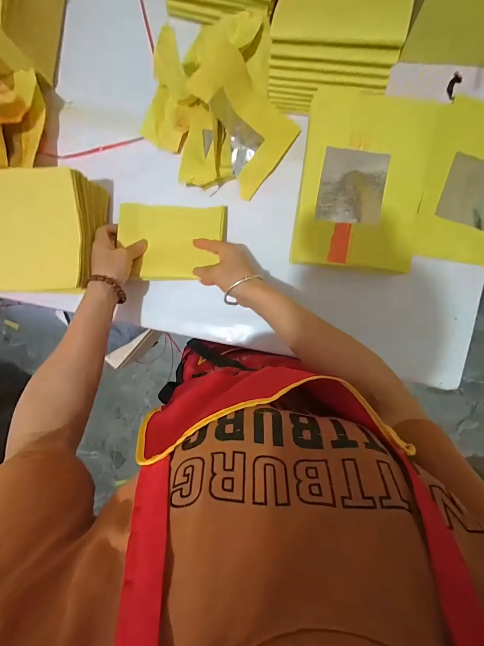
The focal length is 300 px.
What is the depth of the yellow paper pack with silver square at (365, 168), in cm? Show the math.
Edge pixels: (376, 94), (352, 267)
Physical span ≈ 24.5 cm
Span in the image = √((376 - 352)² + (267 - 94)²) = 175 px
Distance from the camera = focal length · physical span / span in the image = 300 · 24.5 / 175 = 42.0 cm
